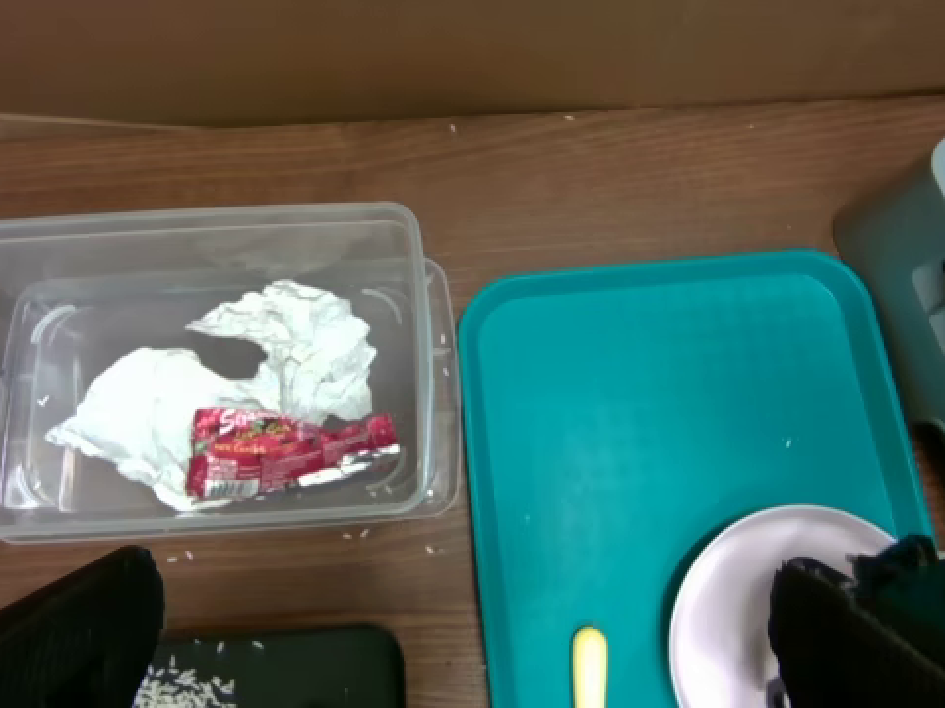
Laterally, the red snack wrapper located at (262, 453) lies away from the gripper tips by 0.135 meters left.
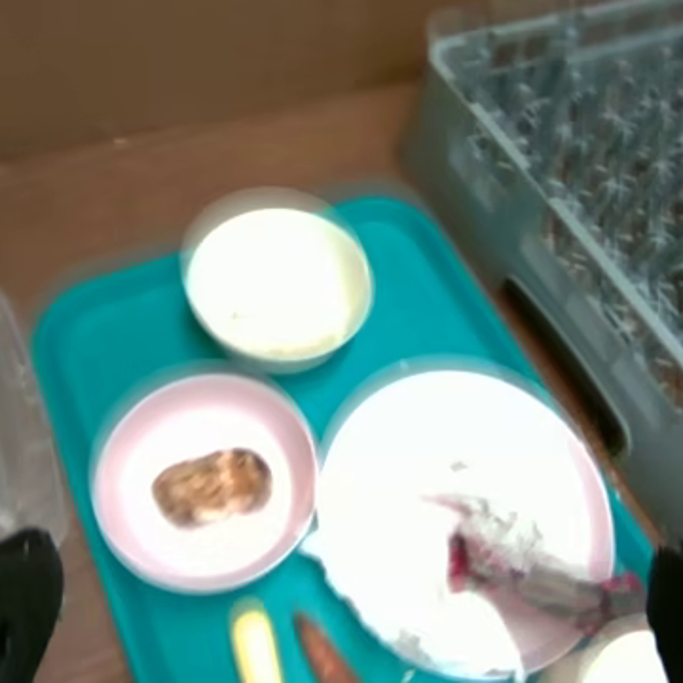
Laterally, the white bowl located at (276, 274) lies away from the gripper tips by 0.058 meters left.
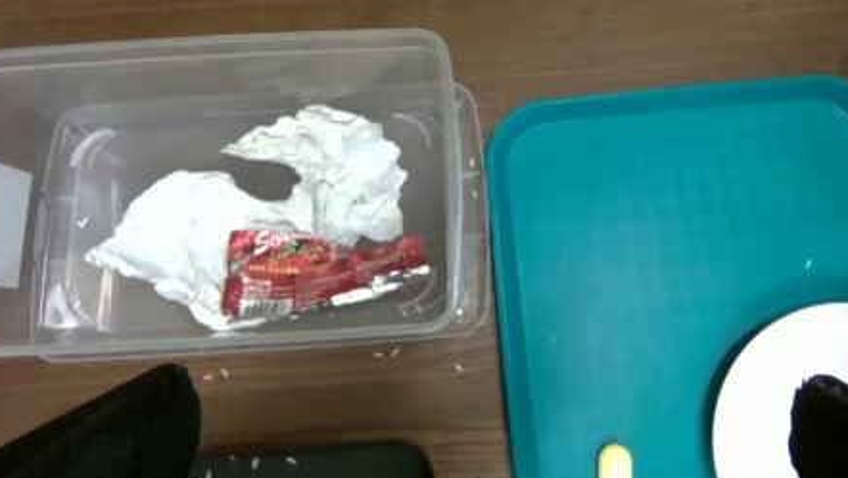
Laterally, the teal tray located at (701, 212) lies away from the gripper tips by 0.150 meters right.
